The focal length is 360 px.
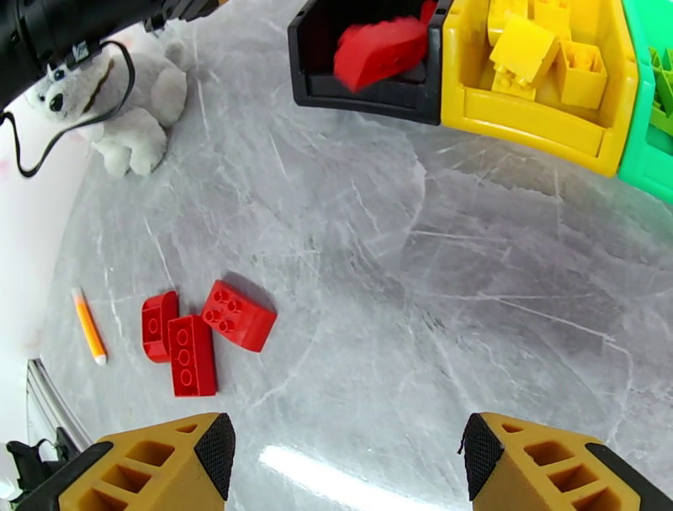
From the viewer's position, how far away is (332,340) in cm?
23.3

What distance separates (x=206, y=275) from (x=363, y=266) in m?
0.141

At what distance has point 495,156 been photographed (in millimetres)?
221

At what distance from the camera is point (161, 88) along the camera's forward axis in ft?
1.106

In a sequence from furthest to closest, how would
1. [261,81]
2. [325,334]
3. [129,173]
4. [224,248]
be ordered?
[129,173] → [261,81] → [224,248] → [325,334]

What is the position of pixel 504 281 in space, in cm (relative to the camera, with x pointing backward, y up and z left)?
(-20.1, -1.4, -9.7)

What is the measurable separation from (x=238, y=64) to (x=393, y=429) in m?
0.402

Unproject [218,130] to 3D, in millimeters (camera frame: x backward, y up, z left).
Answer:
(-334, 132, 131)

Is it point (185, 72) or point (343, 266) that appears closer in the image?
point (343, 266)

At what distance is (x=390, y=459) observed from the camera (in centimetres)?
19.8

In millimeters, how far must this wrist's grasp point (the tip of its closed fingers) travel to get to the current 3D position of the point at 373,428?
133

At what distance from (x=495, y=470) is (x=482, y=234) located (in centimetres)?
16.6

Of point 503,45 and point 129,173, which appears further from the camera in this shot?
point 129,173

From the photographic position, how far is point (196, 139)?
0.345 m

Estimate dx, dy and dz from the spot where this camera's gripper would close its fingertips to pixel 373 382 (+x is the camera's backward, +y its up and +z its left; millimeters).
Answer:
(-126, -30, -15)

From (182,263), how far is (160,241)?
1.94 inches

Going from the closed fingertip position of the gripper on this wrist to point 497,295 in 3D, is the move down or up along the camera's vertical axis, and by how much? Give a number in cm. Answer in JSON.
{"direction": "up", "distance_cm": 2.7}

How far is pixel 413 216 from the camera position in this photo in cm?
23.3

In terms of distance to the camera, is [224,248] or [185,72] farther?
[185,72]

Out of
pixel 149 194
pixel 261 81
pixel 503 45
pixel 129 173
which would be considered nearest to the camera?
pixel 503 45

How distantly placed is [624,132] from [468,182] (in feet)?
0.377

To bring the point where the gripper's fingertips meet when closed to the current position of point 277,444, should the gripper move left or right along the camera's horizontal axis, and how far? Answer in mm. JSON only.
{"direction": "left", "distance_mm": 52}

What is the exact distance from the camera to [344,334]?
231mm

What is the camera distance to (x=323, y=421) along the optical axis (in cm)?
22.1

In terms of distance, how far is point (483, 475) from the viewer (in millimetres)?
75

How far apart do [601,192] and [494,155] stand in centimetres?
8.2

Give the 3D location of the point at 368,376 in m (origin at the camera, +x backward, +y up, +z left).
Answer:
(-0.218, -0.075, -0.015)
